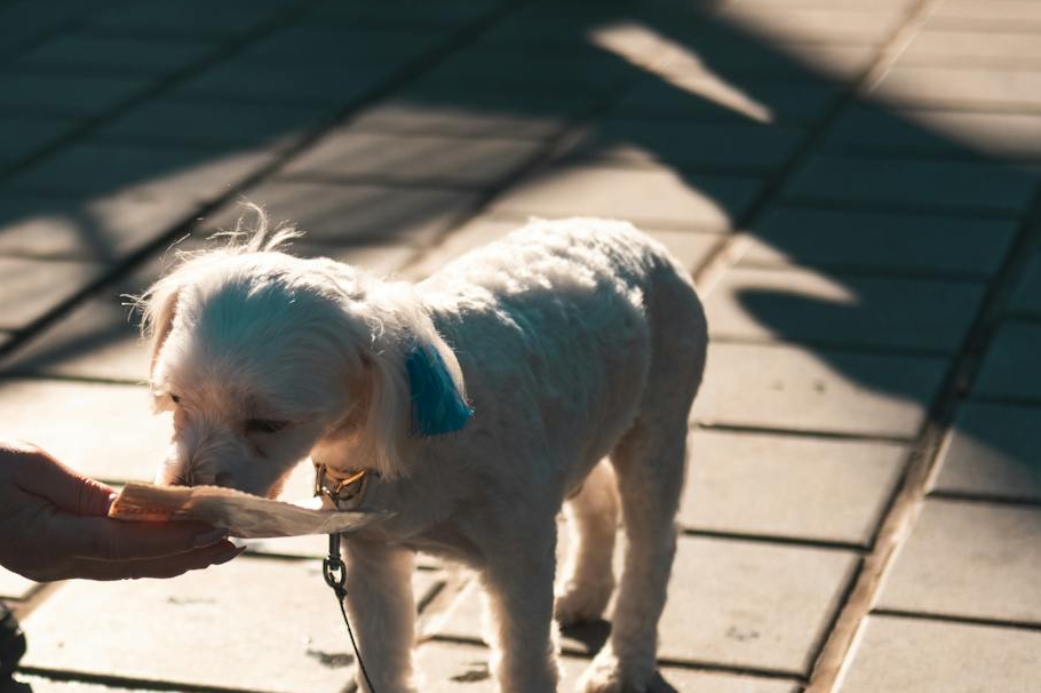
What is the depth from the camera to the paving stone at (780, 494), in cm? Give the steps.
Edge pixels: (687, 476), (890, 495)
Physical size across the line of sight ≈ 35.3 cm
Size in pixels = √((890 − 687)² + (495 − 476)²) = 204 px
Focal length ≈ 2130 px
Depth = focal length × physical size / size in pixels = 2130 × 35.3 / 204 = 368.6 cm
